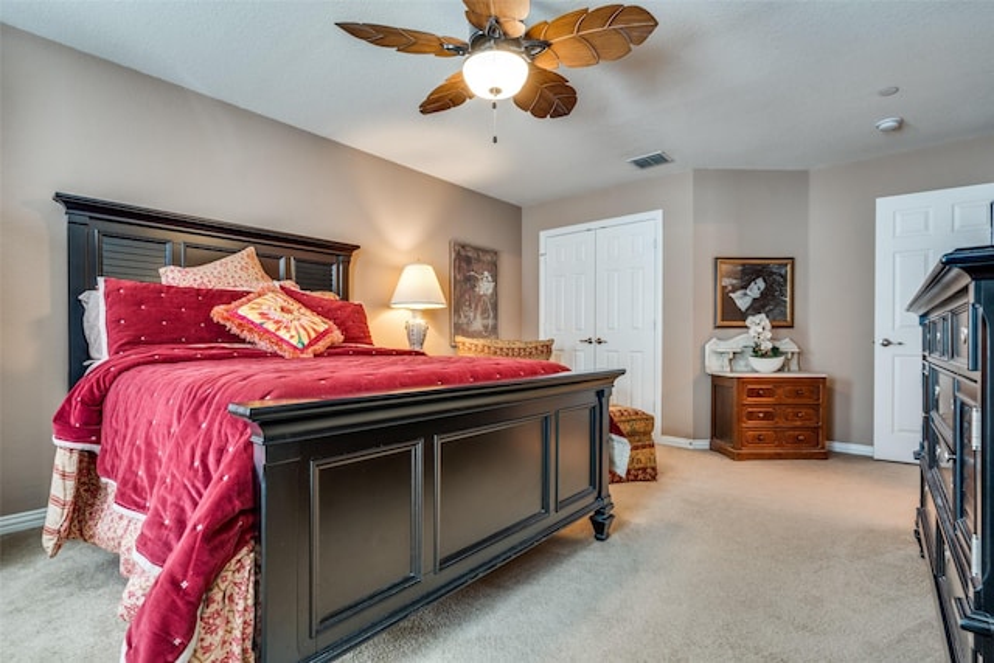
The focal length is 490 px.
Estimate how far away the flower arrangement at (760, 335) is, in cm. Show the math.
Edges: (758, 313), (766, 357)
Real span ≈ 38.7 cm
Span in the image = √((766 − 758)² + (357 − 313)²) = 45 px
Distance = focal length × real span ÷ span in the image = 490 × 38.7 ÷ 45 = 421.4 cm
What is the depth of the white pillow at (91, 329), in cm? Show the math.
Edges: (88, 290), (98, 360)
Real span ≈ 36.1 cm
Span in the image = √((98 − 88)² + (360 − 290)²) = 71 px
Distance = focal length × real span ÷ span in the image = 490 × 36.1 ÷ 71 = 249.1 cm
